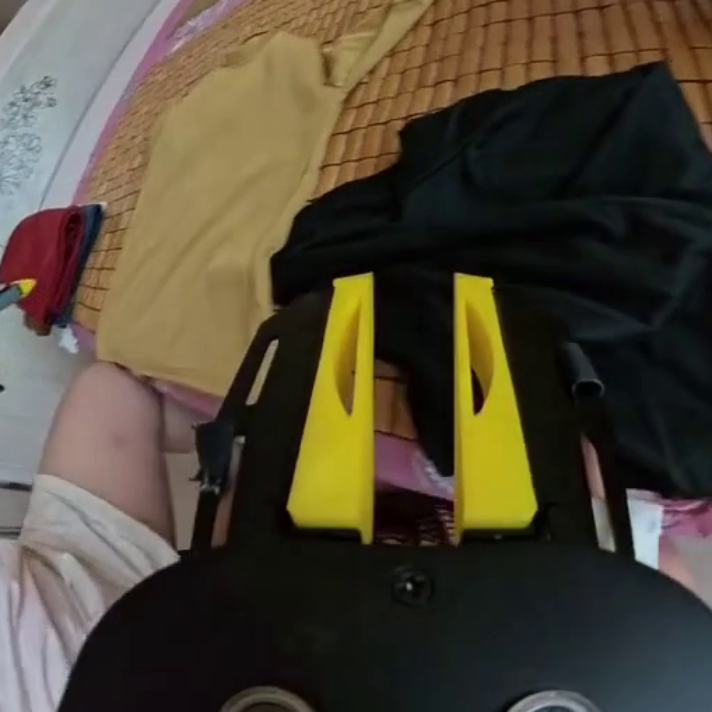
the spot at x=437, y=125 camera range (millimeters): 237
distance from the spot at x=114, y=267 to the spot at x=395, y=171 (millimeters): 553
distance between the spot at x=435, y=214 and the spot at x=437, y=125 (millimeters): 72
